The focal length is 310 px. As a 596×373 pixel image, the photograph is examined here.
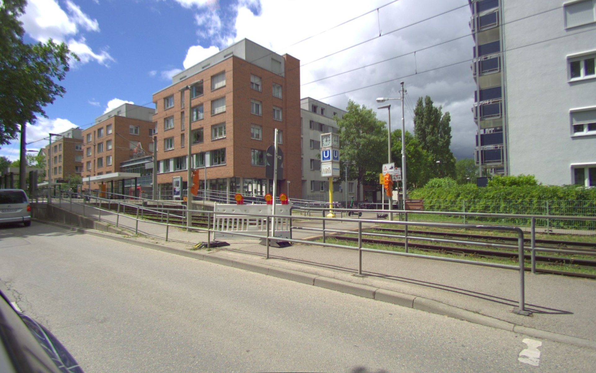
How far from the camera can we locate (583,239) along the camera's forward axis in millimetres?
9242

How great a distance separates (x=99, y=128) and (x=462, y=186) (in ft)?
211

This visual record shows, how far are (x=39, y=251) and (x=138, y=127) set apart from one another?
55.6 meters

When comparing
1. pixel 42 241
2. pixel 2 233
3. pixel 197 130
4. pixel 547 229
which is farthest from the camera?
pixel 197 130

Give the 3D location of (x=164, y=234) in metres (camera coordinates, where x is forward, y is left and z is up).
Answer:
(10.30, 4.27, -1.57)

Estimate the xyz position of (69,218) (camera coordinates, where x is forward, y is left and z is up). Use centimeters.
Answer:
(1446, 1043, -149)

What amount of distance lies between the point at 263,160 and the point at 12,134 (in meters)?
21.9

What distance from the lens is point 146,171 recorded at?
48.3m

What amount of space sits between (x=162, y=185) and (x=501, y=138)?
41.1 metres

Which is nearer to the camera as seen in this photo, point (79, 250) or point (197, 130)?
point (79, 250)

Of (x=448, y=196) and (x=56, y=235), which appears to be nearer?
(x=56, y=235)

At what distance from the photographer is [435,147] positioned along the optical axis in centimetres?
6846

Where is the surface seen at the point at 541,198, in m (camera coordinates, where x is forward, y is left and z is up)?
(11.92, -9.55, -0.48)

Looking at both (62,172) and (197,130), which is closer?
(197,130)

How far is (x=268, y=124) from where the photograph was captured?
120 ft

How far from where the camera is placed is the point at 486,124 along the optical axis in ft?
68.2

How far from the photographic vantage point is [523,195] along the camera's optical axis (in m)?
12.5

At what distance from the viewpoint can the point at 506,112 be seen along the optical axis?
1845 cm

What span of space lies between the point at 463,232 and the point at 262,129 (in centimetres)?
2765

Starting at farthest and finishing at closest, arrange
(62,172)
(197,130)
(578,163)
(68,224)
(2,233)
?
(62,172)
(197,130)
(578,163)
(68,224)
(2,233)

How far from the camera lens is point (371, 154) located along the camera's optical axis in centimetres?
3637

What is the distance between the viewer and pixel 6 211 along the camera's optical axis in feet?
44.6

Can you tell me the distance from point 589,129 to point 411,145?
37105 mm
